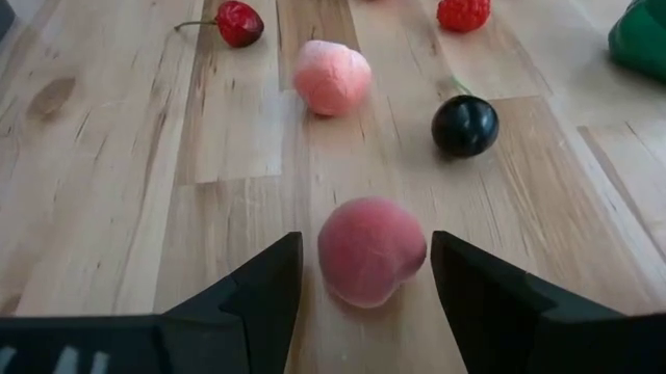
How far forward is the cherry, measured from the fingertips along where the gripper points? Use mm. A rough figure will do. ~93 millimeters
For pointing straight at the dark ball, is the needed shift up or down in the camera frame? up
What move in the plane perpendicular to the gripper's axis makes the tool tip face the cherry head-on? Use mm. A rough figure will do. 62 millimeters left, then 74 millimeters up
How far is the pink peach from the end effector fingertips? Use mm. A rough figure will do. ~12 millimeters
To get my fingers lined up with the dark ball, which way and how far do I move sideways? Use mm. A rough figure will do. 37 millimeters right
